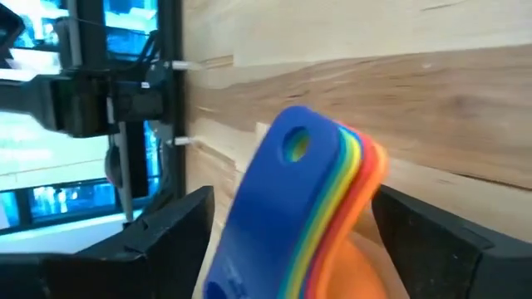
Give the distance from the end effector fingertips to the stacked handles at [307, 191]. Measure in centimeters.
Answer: about 3.3 centimeters
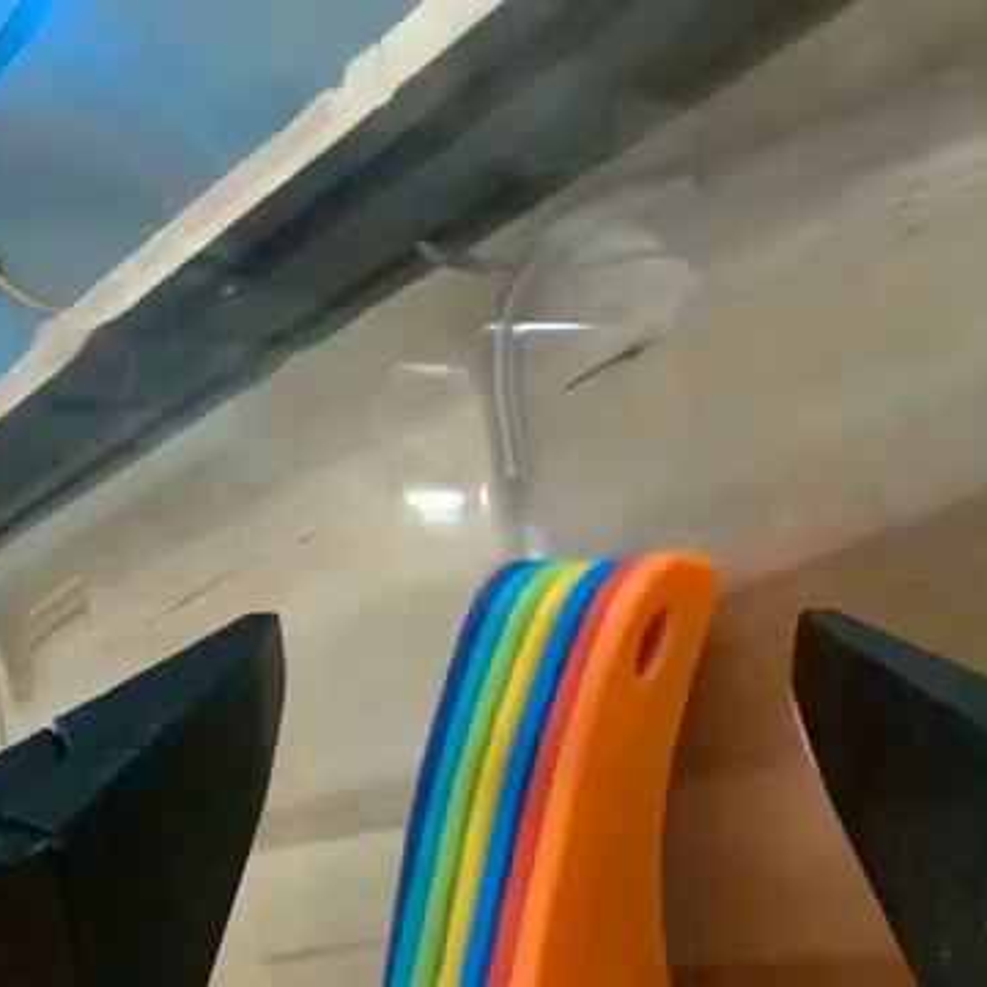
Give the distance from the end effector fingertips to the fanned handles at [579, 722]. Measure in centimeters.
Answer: about 1.2 centimeters
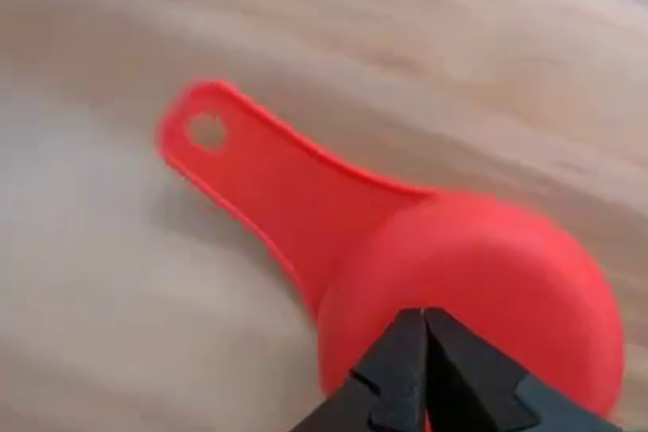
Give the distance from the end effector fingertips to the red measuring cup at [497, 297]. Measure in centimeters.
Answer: about 2.8 centimeters
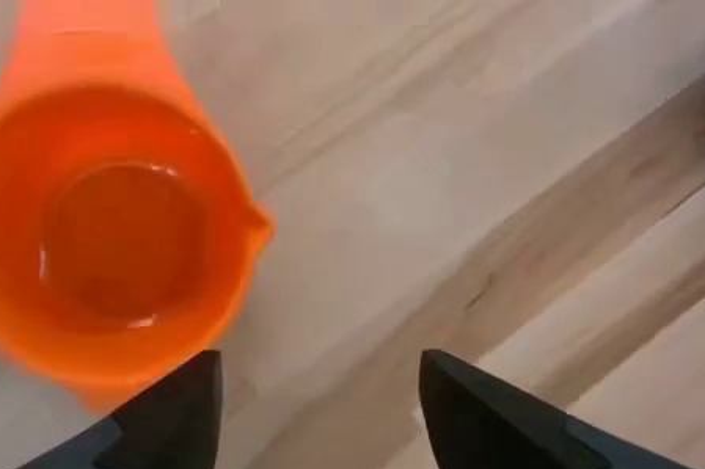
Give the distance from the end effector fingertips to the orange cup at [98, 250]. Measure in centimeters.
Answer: about 11.2 centimeters
